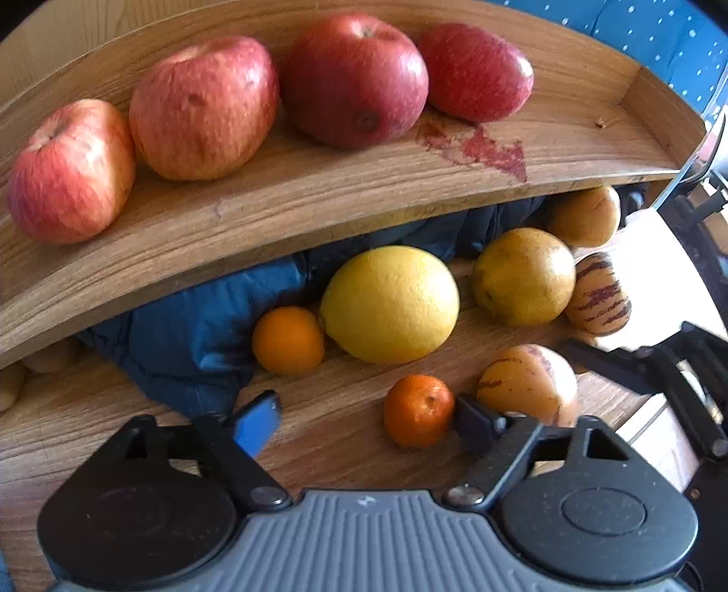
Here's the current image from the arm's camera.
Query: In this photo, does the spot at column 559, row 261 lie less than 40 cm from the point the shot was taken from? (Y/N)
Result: Y
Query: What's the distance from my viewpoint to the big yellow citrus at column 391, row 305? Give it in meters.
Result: ~0.137 m
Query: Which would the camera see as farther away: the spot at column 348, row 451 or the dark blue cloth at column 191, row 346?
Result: the spot at column 348, row 451
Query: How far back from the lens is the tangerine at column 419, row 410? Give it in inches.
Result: ~5.4 in
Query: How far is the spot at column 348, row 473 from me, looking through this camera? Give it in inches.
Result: ~5.8 in
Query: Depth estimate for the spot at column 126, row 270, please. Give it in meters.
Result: ~0.108 m
